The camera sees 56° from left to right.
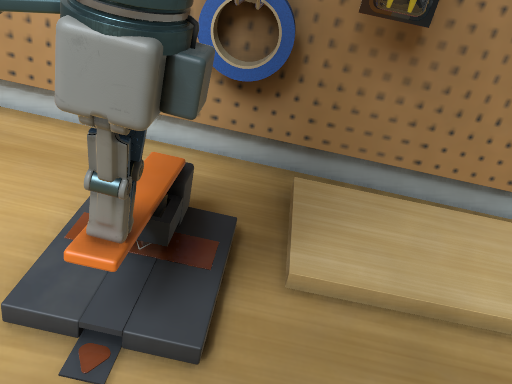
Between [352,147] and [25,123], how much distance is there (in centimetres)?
45.1

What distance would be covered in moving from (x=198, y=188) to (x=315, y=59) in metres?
0.216

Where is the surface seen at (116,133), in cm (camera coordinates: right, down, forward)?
(-7.9, -3.3, 27.6)

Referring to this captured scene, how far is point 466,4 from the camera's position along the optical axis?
0.549m

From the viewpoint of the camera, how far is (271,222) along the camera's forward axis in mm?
576

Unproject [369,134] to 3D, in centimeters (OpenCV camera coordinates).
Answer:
(14.9, -7.6, 63.9)

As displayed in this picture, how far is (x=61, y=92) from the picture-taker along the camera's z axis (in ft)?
0.818

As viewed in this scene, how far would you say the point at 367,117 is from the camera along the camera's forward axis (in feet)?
2.060

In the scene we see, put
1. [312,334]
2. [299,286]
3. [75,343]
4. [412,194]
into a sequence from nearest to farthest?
1. [75,343]
2. [312,334]
3. [299,286]
4. [412,194]

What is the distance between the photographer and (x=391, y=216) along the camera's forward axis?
60.1 centimetres

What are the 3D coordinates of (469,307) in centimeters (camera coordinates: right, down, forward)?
(21.0, 11.4, 47.7)

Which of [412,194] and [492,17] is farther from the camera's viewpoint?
[412,194]

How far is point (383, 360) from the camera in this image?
42.4 centimetres

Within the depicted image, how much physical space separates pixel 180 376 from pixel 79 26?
0.262 m

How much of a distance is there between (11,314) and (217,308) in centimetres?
16.8

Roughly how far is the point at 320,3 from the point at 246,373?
415mm

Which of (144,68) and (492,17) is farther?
(492,17)

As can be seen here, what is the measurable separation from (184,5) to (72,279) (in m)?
0.263

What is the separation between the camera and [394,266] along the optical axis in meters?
0.512

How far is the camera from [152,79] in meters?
0.243

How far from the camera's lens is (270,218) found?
583 millimetres

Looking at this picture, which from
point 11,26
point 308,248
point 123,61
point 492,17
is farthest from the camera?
point 11,26

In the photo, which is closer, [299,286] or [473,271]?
[299,286]
